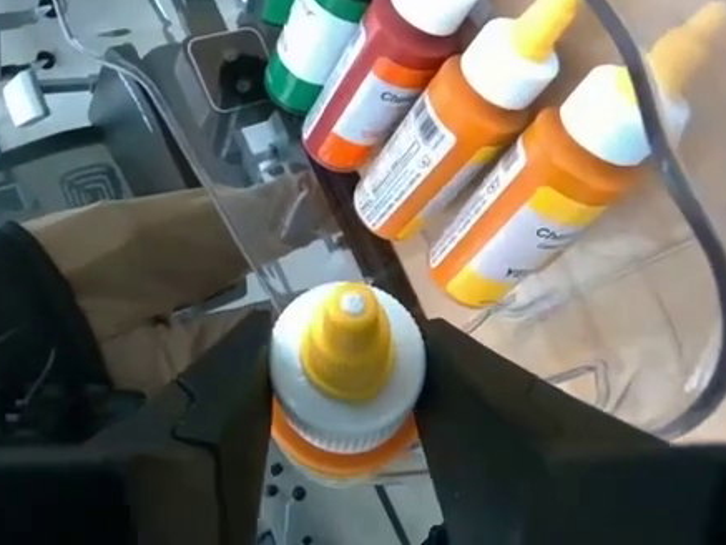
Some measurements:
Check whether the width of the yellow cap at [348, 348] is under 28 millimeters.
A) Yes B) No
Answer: A) Yes
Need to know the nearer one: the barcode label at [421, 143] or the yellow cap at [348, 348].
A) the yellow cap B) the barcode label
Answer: A) the yellow cap
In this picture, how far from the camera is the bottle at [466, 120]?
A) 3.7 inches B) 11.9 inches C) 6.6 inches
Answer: C) 6.6 inches
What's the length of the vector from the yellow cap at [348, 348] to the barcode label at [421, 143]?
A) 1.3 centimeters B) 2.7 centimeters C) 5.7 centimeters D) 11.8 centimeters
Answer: D) 11.8 centimeters
